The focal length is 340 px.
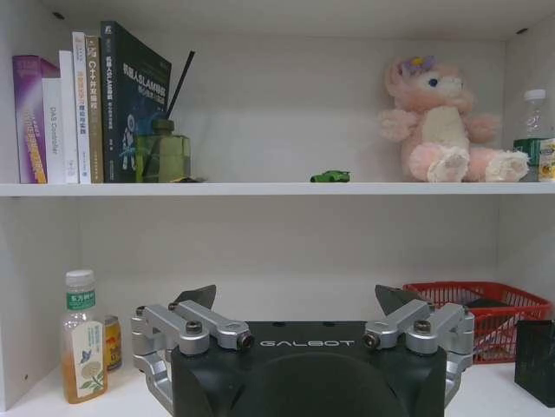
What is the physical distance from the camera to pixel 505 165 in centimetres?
59.0

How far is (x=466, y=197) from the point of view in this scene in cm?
80.0

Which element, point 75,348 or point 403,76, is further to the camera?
point 403,76

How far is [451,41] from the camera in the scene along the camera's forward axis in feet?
2.52

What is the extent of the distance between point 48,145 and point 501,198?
94.0 cm

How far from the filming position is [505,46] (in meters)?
0.78

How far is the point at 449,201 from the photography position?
0.80 metres

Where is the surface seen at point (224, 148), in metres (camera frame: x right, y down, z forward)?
(-0.120, -0.143, 0.754)

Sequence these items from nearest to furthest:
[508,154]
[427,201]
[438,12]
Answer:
[508,154] < [438,12] < [427,201]

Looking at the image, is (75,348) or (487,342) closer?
(75,348)

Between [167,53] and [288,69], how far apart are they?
26.2 centimetres

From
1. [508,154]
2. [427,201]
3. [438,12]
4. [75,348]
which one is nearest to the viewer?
[75,348]

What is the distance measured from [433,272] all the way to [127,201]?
722 mm

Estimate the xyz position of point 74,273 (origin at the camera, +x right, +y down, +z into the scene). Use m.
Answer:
(-0.331, 0.096, 0.548)

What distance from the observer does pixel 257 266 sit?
77.8 centimetres

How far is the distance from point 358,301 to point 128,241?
0.54 meters

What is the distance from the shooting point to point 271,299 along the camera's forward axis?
78.6 centimetres

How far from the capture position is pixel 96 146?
0.55m

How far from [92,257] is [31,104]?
0.34 metres

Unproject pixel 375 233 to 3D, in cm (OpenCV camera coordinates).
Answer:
(22.4, 4.6, 79.3)

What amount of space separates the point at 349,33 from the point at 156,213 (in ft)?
1.88

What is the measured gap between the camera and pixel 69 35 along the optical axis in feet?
2.28

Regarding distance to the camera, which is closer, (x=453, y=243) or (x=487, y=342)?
(x=487, y=342)
